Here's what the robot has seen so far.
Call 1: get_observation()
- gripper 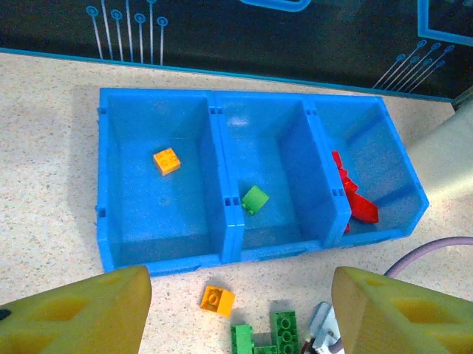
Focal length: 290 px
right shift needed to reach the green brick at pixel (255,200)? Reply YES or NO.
YES
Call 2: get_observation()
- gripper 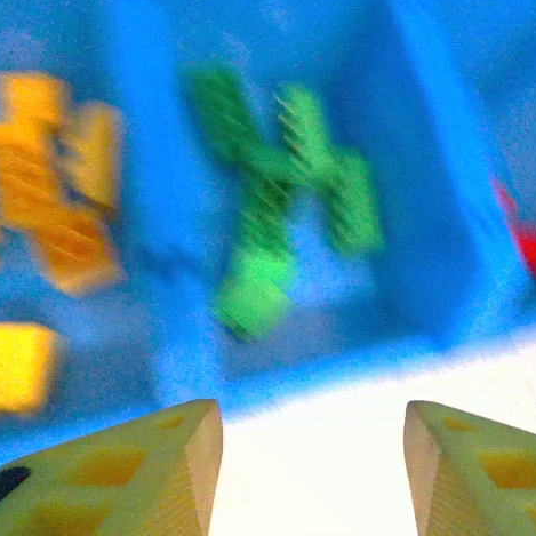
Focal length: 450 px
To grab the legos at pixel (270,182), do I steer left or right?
left
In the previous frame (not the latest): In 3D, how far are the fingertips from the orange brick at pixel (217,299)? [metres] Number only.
0.323
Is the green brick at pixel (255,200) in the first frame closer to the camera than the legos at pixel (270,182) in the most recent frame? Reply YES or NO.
NO
